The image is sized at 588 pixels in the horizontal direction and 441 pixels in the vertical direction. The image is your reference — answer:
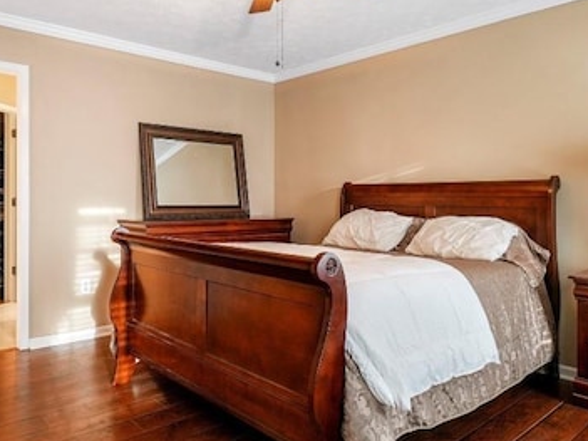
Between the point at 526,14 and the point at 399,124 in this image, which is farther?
the point at 399,124

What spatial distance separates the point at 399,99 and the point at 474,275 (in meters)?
1.98

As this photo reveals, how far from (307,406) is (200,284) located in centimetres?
88

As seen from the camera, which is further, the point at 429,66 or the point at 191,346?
the point at 429,66

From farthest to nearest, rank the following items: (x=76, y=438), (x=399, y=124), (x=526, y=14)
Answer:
(x=399, y=124), (x=526, y=14), (x=76, y=438)

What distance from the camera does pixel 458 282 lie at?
8.19ft

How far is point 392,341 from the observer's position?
1990 mm

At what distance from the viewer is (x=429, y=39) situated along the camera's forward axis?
3.95 meters

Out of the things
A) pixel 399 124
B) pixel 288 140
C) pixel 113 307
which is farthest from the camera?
pixel 288 140

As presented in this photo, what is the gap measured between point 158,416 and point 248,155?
3.08 metres

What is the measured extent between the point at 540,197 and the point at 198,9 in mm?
2609

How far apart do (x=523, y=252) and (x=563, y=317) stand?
0.56m

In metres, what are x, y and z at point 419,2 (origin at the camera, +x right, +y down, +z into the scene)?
(0.83, -1.48, 3.40)

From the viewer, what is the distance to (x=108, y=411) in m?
2.54

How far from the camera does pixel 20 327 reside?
3484 mm

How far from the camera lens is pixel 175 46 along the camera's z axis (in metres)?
4.13

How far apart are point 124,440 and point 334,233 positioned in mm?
2324

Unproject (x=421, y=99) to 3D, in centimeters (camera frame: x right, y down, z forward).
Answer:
(100, -97, 403)

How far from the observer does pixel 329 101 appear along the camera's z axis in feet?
15.5

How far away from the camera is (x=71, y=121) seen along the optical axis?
12.2 ft

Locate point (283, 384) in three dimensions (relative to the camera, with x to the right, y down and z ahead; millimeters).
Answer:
(-51, 658, 1982)

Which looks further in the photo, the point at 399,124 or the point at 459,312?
the point at 399,124

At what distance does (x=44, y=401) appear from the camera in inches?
103
